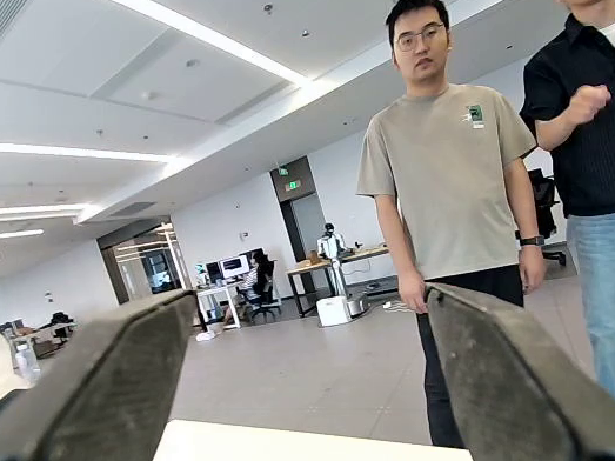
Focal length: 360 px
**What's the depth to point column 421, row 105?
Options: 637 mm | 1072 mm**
1072 mm

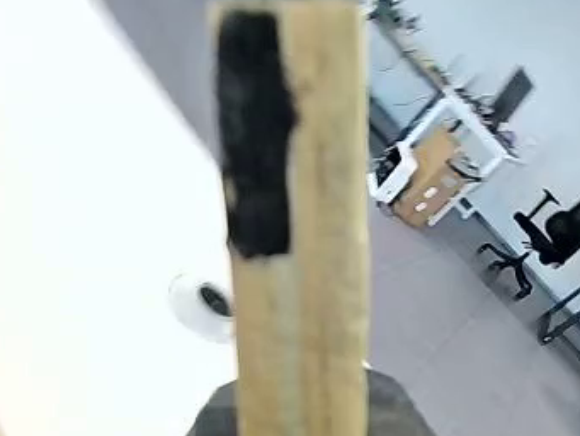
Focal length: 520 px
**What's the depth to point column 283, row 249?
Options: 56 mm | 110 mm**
56 mm

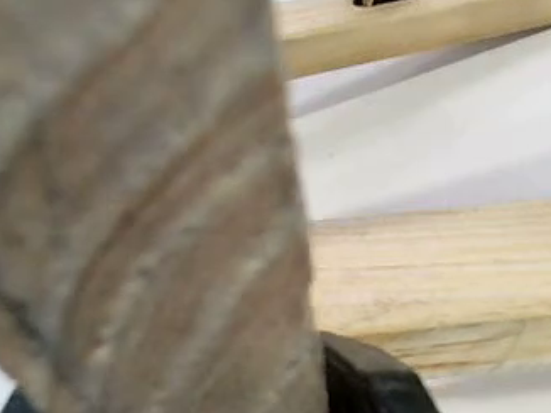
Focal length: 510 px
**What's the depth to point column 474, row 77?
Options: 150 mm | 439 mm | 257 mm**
257 mm

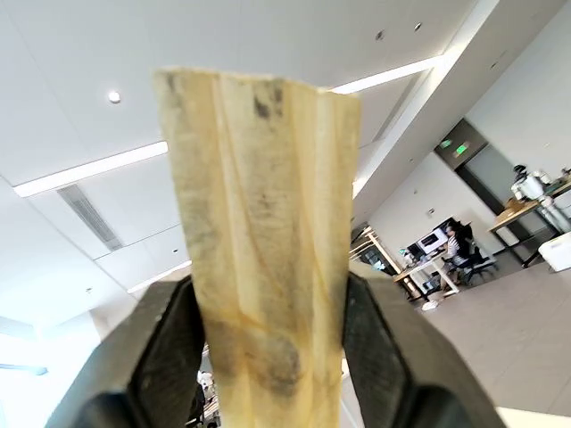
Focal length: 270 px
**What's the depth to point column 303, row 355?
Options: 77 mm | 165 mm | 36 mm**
77 mm

